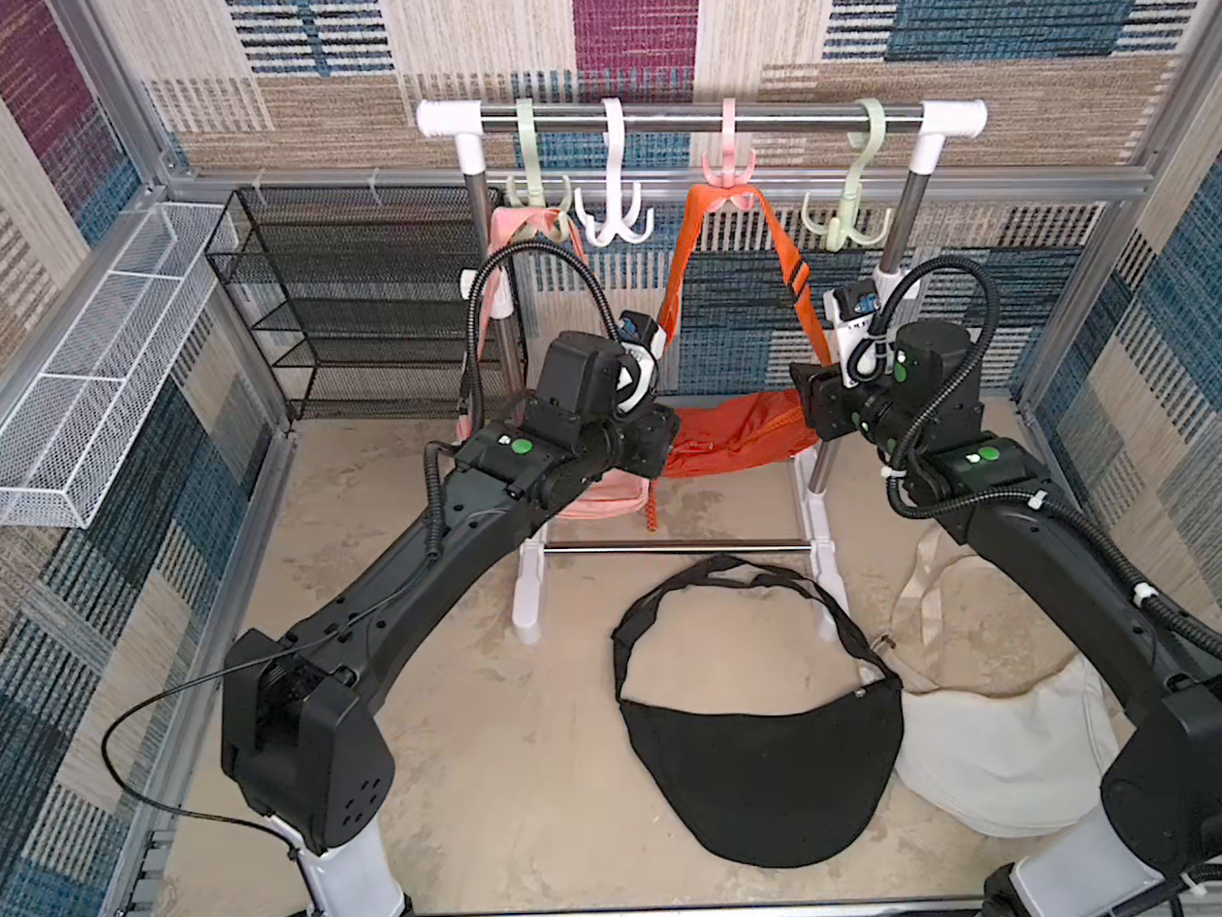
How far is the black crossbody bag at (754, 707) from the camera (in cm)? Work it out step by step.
Real size ≈ 35.7 cm
Endpoints: (640, 593), (868, 821)
Size in the image = √((868 - 640)² + (821 - 593)²) = 322 px
Focal length ≈ 780 px
Distance from the camera = focal length · real size / size in the image = 780 · 35.7 / 322 = 86.5 cm
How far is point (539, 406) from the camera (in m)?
0.625
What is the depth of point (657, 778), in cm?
84.9
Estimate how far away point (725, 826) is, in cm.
80.4
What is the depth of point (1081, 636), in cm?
52.1
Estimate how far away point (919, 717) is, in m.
0.877
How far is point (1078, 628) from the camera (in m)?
0.523
